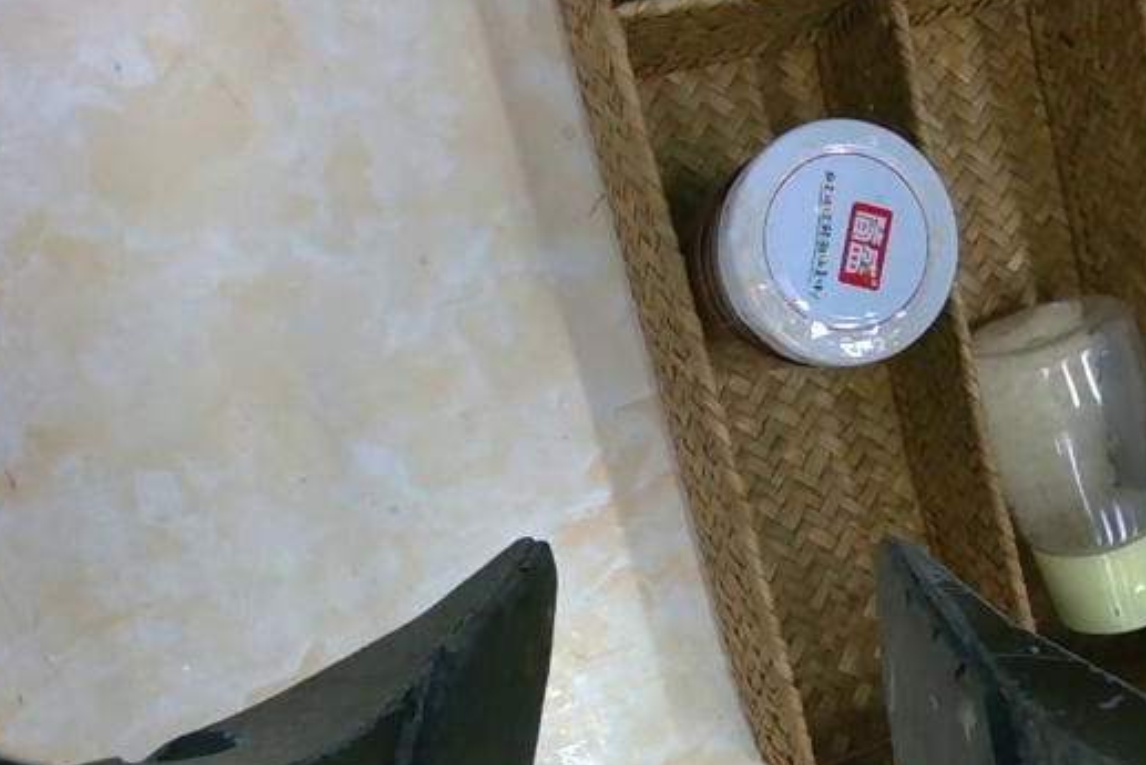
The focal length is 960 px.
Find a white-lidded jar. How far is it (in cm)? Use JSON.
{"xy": [823, 267], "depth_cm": 23.8}
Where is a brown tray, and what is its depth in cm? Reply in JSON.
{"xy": [1116, 72], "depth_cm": 31.6}
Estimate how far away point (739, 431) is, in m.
0.336
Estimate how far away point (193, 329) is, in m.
0.293
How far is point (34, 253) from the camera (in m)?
0.281
